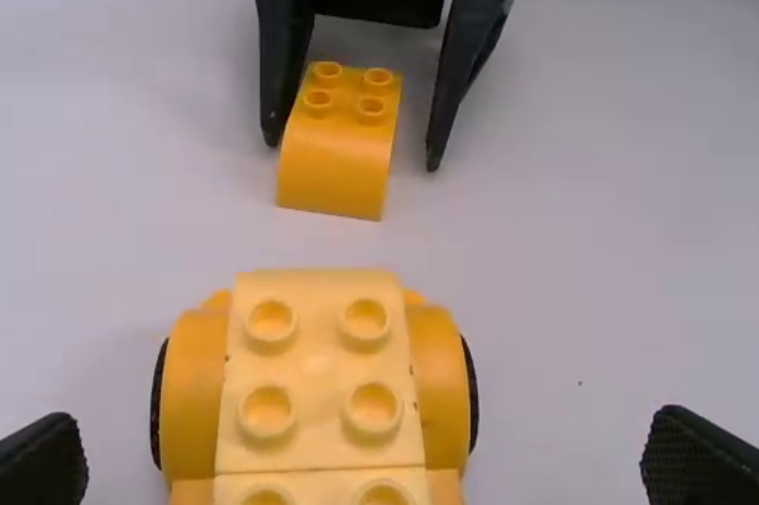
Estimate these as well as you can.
The yellow curved block at pixel (341, 125) appears at a camera distance of 17.2 cm.
Taken left-right from the claw, the yellow curved block at pixel (341, 125) is located 0.7 cm left.
For pointing at the yellow curved block at pixel (341, 125), the required shift in the wrist image is up.
